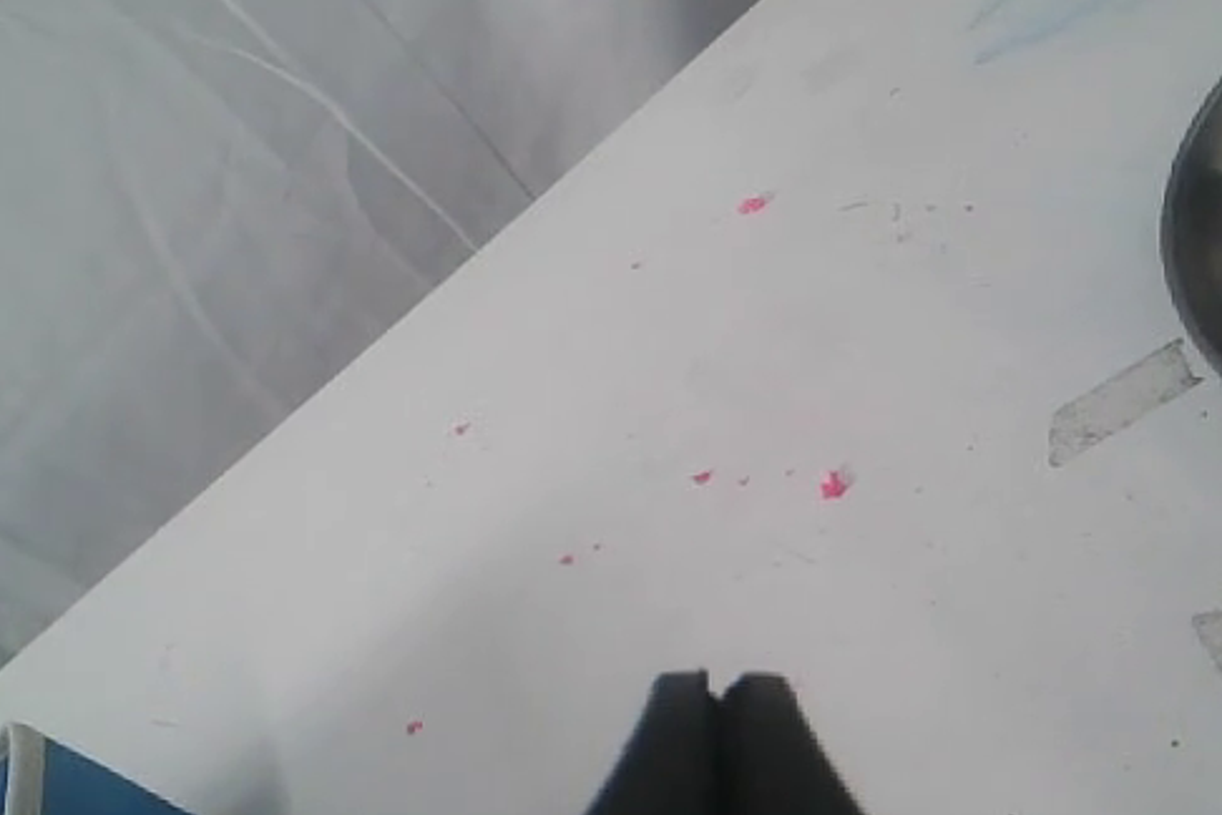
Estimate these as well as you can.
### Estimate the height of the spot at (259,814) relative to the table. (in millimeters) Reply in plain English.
The spot at (259,814) is 0 mm above the table.

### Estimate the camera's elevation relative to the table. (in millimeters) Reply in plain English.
The lens's height over the table is 295 mm.

